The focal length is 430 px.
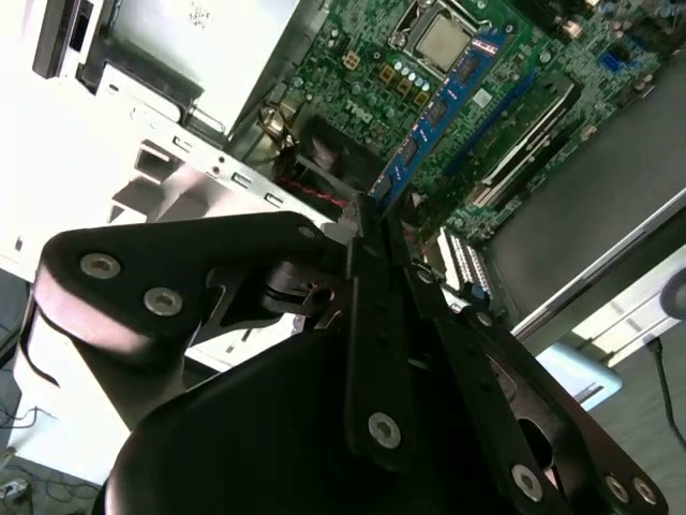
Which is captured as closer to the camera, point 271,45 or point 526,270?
point 271,45

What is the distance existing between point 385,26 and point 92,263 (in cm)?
33.2

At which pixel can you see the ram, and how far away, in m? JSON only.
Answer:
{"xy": [442, 105], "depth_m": 0.146}

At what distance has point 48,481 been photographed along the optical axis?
2.300 meters

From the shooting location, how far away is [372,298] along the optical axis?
9.7 centimetres

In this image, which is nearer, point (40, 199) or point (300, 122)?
point (300, 122)

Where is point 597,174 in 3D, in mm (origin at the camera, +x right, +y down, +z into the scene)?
(210, -66, 346)

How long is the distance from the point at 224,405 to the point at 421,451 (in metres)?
0.035

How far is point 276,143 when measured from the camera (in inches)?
12.68

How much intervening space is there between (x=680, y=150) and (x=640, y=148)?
0.106 feet

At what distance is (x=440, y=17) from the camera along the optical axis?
328 millimetres

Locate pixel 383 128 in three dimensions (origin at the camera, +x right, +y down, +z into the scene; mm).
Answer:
(37, -113, 382)

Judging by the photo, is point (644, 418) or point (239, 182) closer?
point (239, 182)

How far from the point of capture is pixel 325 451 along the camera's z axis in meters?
0.066

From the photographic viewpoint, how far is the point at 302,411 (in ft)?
0.233

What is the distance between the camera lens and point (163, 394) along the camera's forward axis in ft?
0.239

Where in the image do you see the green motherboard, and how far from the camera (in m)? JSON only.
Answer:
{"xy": [370, 55], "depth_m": 0.351}

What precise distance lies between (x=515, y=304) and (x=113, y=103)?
324 mm

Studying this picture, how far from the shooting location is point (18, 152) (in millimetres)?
431
